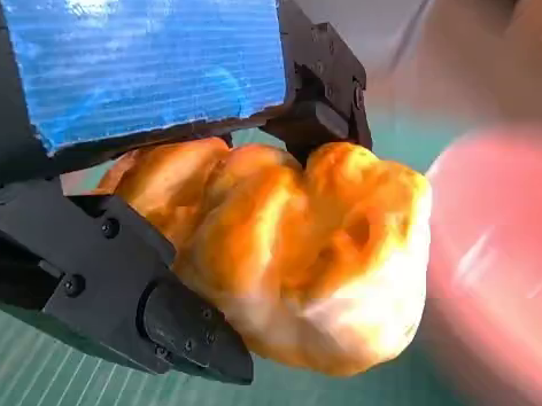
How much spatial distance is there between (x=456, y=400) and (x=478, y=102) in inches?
70.88

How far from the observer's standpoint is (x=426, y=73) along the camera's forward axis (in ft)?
6.48

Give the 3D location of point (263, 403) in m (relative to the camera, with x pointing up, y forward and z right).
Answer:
(-0.114, 0.259, -0.004)

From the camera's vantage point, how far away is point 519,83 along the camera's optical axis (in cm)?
197.7

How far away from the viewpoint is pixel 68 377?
25.9cm

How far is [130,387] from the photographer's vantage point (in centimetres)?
25.9

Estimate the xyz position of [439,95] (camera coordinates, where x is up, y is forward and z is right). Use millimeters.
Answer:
(448, 1832, 701)

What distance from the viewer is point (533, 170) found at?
0.32 m

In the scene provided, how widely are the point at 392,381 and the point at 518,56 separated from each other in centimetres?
242.2

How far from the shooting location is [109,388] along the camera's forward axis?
0.844ft

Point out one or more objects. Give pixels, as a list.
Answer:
- bread (293, 246)

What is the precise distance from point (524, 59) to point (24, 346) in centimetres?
253.8

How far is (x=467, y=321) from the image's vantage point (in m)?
0.24

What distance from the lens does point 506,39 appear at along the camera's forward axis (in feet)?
7.76

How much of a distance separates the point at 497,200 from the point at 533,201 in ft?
0.09
